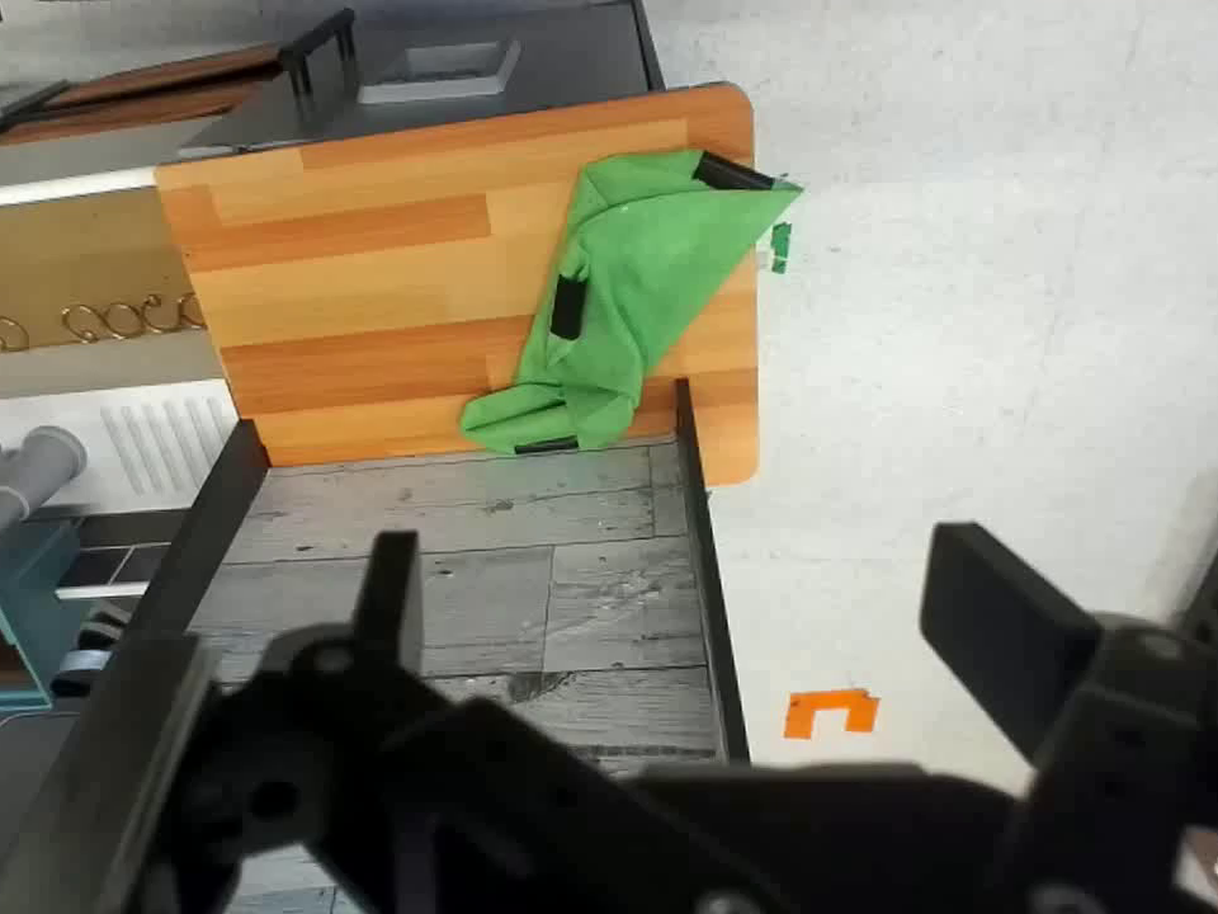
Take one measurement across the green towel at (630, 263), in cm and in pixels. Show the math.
Actual size ≈ 26.1 cm
Endpoints: (494, 450), (710, 155)
Apparent size = √((710 - 494)² + (450 - 155)²) = 366 px
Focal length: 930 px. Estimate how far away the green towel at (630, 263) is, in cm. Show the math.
Depth = focal length × actual size / apparent size = 930 × 26.1 / 366 = 66.3 cm
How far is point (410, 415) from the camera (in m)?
0.715
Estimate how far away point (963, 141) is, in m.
1.048
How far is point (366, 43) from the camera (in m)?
0.992
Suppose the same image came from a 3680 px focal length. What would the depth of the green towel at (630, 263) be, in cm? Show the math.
Depth = focal length × actual size / apparent size = 3680 × 26.1 / 366 = 262.4 cm
